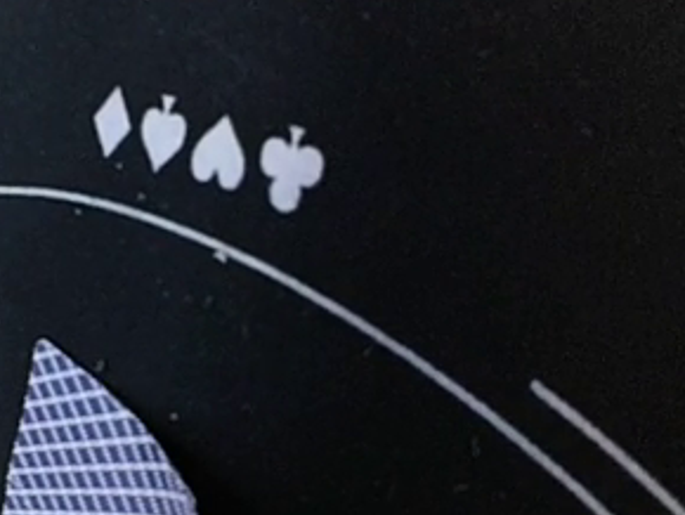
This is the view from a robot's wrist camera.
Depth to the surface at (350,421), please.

8.4 centimetres

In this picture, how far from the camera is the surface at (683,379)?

6.4 centimetres

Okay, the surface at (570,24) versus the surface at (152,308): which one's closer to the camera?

the surface at (570,24)

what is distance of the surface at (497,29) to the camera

7.4 centimetres

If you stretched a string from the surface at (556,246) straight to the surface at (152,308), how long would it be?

5.4 centimetres

